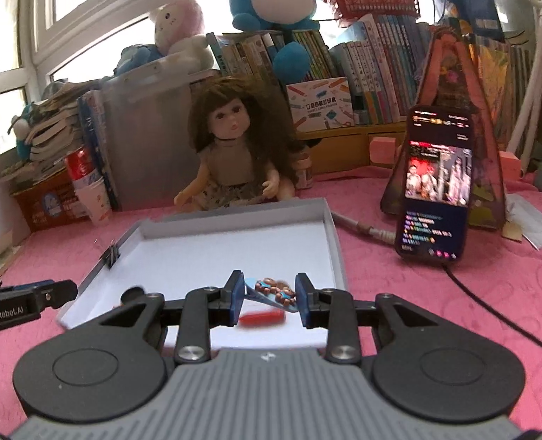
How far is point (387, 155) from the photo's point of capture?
33.3 centimetres

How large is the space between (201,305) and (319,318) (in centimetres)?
4.4

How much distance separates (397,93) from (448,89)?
0.251 m

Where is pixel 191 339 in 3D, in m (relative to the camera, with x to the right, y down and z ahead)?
(-0.021, 0.032, 0.064)

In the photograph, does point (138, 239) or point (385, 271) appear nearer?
point (385, 271)

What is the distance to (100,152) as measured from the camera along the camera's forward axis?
489 millimetres

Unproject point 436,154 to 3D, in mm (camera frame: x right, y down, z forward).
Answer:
(174, -68, 229)

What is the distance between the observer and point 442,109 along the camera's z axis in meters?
0.221

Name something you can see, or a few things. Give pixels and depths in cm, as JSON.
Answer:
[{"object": "small blue toy", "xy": [272, 292], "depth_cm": 14.7}]

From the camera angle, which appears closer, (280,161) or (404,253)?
(404,253)

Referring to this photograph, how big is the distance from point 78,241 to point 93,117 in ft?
0.907

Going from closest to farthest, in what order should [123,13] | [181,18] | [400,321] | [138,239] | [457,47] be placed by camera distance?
[400,321], [457,47], [138,239], [181,18], [123,13]

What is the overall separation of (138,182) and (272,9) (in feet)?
1.533

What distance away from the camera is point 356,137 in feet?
1.498

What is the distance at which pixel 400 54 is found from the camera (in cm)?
39.8

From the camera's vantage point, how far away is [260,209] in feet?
1.189

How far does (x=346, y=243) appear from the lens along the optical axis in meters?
0.306

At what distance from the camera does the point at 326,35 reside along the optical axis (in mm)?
446
